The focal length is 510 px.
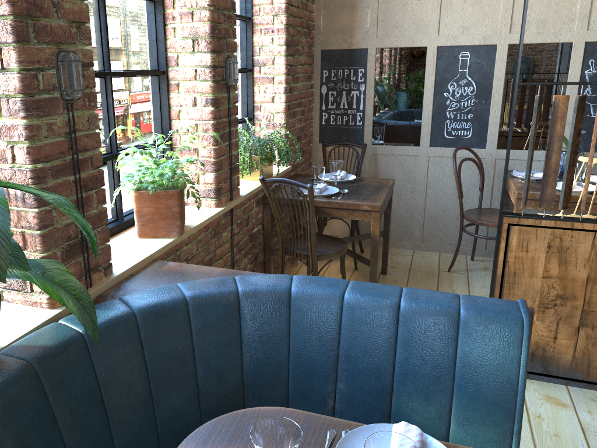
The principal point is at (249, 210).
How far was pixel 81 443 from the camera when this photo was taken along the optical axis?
1349mm

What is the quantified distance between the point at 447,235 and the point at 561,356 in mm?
1837

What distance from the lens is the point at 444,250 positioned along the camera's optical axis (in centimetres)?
426

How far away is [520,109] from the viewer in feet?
12.5

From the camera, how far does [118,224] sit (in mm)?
2247

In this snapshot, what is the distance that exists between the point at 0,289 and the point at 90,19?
1102mm

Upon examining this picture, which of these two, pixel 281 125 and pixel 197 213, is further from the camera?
pixel 281 125

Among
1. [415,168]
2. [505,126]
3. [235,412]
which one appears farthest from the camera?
[415,168]

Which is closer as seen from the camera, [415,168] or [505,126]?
[505,126]

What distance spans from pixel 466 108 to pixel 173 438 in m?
3.37

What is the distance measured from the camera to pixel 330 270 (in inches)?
155

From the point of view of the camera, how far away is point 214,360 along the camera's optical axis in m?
1.63

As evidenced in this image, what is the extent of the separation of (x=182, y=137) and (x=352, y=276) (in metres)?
1.86

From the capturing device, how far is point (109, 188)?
88.3 inches

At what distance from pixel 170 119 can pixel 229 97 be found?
33 cm

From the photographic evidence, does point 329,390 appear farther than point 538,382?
No

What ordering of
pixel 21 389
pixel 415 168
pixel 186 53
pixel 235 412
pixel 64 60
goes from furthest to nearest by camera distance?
pixel 415 168 → pixel 186 53 → pixel 64 60 → pixel 235 412 → pixel 21 389

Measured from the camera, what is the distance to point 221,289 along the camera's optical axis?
167 centimetres

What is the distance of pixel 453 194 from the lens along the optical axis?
413 cm

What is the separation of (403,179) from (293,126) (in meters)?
1.10

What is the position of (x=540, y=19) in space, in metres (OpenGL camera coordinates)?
(2.05, 1.35, -3.63)

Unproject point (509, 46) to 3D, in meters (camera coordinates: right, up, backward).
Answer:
(1.89, 1.19, -3.74)

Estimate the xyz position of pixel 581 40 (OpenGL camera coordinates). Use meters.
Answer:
(2.30, 1.18, -3.57)
